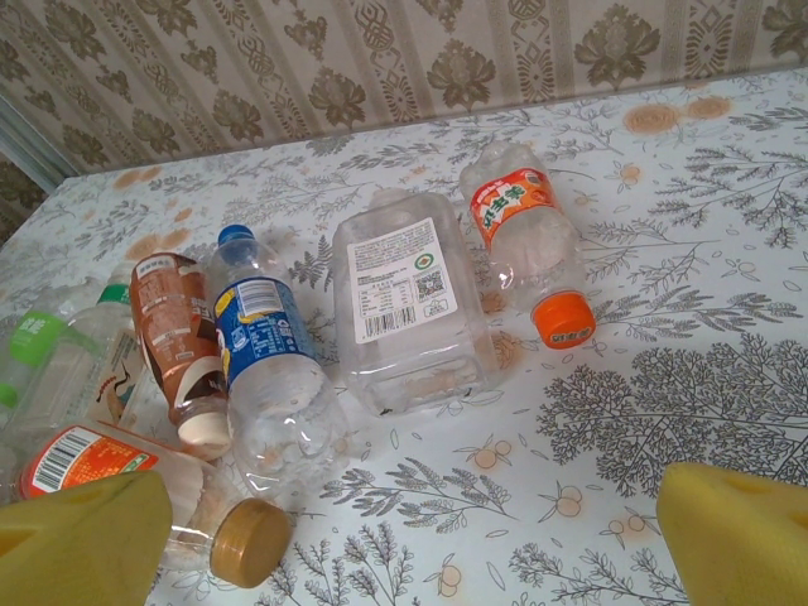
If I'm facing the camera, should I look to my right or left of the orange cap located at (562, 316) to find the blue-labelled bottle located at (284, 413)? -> right
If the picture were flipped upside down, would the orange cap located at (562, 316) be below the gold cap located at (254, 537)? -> yes
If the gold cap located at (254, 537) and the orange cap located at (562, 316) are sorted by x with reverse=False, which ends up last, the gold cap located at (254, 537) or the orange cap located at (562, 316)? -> the orange cap
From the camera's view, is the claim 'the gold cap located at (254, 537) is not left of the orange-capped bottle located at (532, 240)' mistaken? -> yes
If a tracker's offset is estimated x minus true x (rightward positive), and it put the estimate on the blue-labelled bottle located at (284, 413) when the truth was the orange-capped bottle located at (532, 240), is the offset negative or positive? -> negative
